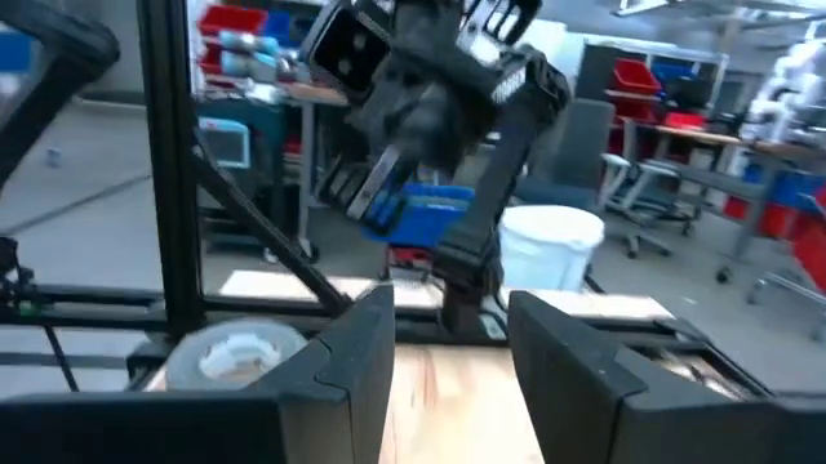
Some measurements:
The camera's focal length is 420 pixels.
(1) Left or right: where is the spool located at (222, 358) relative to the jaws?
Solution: I'm going with left.
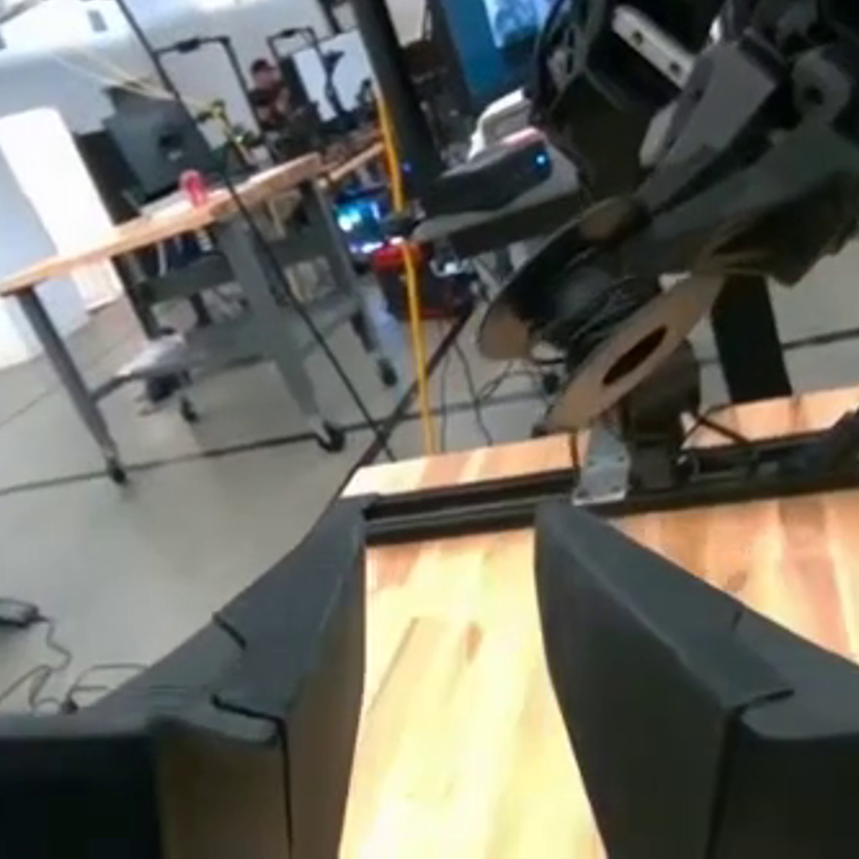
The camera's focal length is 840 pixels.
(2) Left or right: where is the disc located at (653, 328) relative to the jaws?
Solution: I'm going with right.
